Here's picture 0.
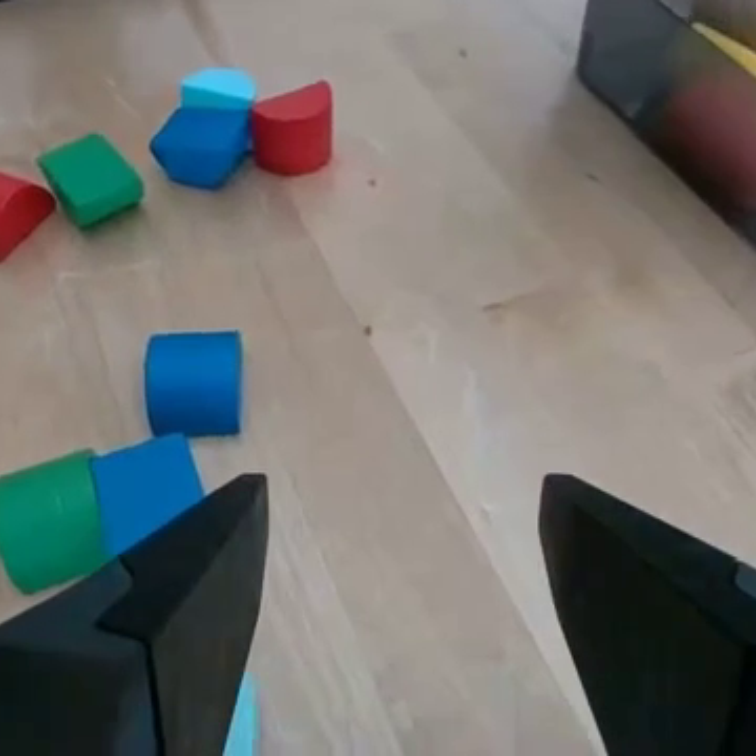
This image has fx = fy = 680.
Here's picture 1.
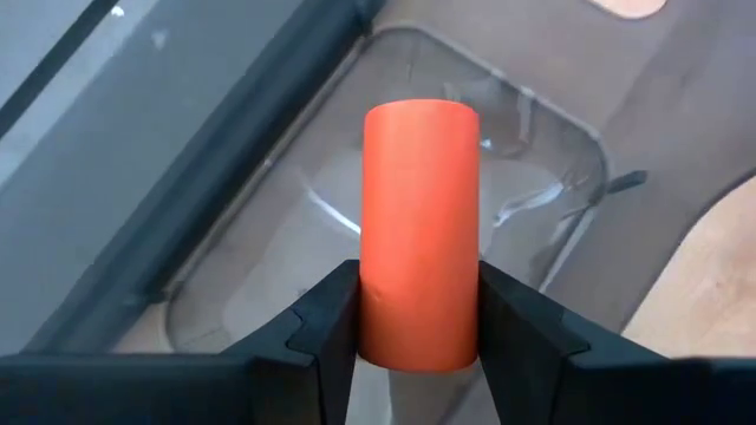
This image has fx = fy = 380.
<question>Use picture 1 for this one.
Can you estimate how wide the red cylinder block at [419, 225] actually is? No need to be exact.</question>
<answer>1 inch</answer>
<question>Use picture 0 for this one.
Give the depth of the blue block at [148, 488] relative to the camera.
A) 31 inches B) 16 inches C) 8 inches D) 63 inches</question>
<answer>C</answer>
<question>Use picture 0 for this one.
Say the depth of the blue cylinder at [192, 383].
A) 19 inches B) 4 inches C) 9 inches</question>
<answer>C</answer>
